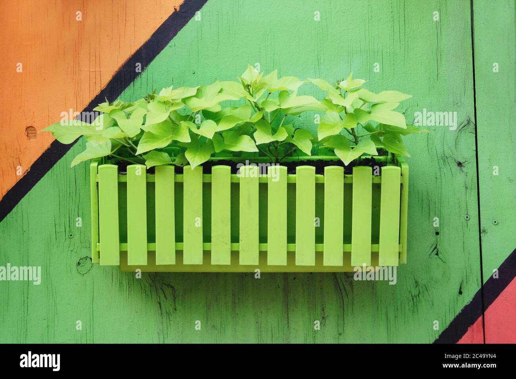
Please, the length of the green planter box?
49.8 cm
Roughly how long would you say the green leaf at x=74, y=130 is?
9.8 cm
